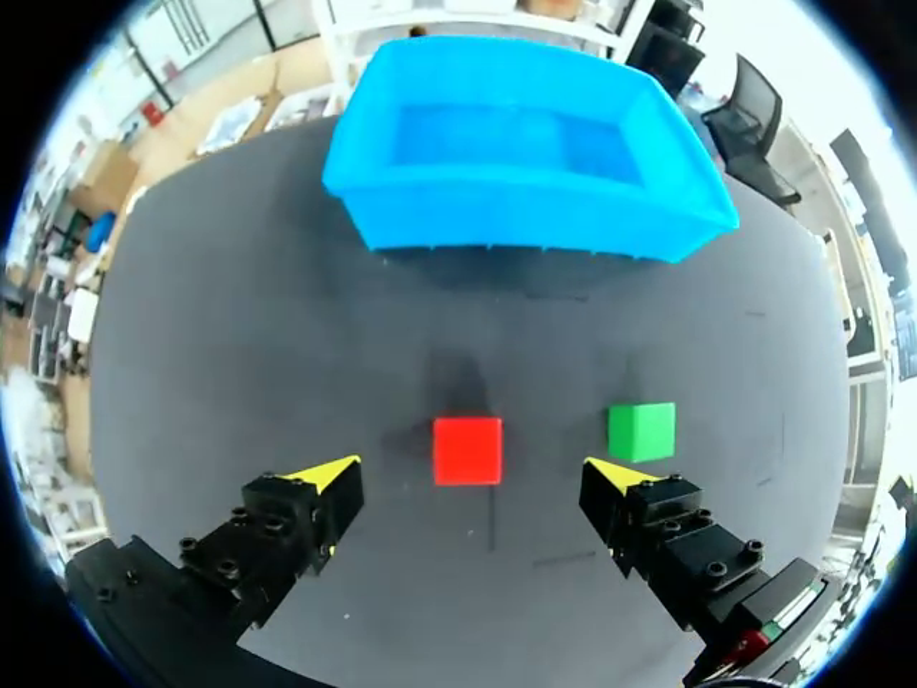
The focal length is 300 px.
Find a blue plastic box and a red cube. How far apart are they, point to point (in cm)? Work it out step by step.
Blue plastic box: pixel (525, 152), depth: about 19.2 cm
Red cube: pixel (467, 447), depth: about 12.9 cm
Offset across the image: about 19.8 cm
Depth offset = 19.2 - 12.9 = 6.3 cm
Total distance = sqrt(offset across the image^2 + depth offset^2) = sqrt(19.8^2 + 6.3^2) = 20.8 cm
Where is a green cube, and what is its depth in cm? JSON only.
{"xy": [642, 430], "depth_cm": 13.6}
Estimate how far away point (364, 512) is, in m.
0.146
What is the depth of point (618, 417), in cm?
15.4
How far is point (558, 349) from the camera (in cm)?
16.9
